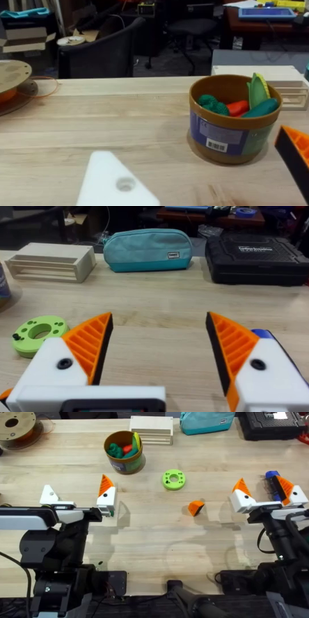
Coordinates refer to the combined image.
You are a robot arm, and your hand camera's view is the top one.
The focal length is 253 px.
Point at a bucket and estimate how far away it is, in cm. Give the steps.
Location: (233, 124)
Endpoints: (190, 118), (275, 121)
Size in pixels = √((275 - 190)² + (121 - 118)²) = 85 px
True size ≈ 12.0 cm
Distance from the camera = focal length × true size / size in pixels = 253 × 12.0 / 85 = 35.7 cm
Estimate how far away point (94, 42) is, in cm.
96.4
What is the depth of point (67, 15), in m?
2.96
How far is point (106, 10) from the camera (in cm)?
314.5
